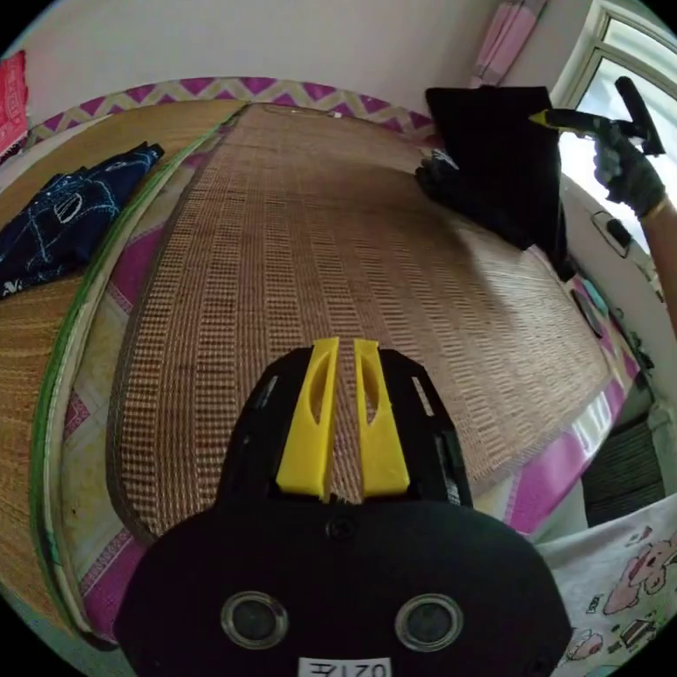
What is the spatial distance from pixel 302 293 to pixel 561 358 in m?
0.568

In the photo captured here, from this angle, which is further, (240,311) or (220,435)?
(240,311)

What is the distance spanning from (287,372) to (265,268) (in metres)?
0.268

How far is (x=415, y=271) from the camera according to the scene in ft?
1.373

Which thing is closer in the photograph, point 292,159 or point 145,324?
point 145,324

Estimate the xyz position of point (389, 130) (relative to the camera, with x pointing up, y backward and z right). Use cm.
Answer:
(168.0, -155.6, 38.9)

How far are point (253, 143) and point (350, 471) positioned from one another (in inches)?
36.42

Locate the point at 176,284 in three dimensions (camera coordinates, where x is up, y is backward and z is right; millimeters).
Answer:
(70, -276, -208)

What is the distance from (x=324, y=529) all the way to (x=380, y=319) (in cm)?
30.0

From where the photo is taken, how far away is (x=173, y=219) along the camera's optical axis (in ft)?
1.119

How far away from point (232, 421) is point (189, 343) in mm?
97

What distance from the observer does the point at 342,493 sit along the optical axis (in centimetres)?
20.3

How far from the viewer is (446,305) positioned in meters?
0.389

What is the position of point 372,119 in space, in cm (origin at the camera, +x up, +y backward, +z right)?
(182.1, -157.5, 26.1)

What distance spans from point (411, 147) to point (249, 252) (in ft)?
5.180

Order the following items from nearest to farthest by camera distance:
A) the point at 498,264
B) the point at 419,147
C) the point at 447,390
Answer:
the point at 447,390, the point at 498,264, the point at 419,147

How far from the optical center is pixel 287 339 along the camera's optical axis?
10.84 inches

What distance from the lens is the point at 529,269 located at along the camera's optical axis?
62.8 centimetres

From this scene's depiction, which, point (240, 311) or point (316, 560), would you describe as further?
point (240, 311)

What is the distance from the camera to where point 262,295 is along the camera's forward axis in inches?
11.87

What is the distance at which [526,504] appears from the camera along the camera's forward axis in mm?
229

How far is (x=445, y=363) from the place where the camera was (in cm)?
31.7

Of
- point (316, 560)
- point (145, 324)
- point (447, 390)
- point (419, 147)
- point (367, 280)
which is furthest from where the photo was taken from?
point (419, 147)
